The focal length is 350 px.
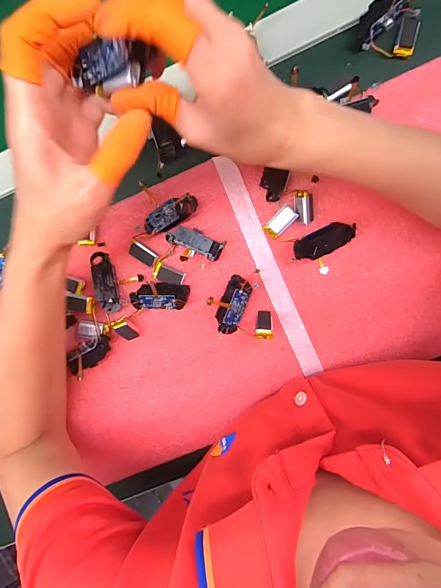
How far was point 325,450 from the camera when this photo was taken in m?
0.24

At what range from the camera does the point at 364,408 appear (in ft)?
0.85

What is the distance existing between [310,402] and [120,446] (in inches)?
8.00

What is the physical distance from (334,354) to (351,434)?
103mm

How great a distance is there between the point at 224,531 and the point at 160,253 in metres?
0.24

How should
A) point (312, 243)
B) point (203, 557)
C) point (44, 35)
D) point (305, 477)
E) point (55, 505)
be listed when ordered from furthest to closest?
1. point (312, 243)
2. point (55, 505)
3. point (305, 477)
4. point (203, 557)
5. point (44, 35)

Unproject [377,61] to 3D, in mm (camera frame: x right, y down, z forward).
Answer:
(147, -217, 325)

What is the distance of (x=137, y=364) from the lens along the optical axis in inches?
13.95

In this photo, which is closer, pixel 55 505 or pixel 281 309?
pixel 55 505

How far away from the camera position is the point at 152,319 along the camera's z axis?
0.35m

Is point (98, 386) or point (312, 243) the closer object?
point (312, 243)

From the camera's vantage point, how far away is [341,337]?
338mm

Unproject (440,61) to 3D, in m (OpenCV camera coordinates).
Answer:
(0.198, -0.209, 0.312)

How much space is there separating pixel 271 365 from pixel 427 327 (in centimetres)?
15.4

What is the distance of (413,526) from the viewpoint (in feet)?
0.61

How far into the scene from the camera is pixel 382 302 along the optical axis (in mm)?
334

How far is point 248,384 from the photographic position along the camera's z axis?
0.35 m

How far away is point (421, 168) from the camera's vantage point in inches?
10.41

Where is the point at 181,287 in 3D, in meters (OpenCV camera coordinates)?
(-0.037, -0.006, 0.335)

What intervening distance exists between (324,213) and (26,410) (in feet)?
1.04

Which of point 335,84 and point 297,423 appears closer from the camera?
point 297,423

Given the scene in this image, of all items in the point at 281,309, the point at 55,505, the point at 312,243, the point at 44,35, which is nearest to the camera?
the point at 44,35

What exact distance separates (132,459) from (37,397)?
12.5 centimetres
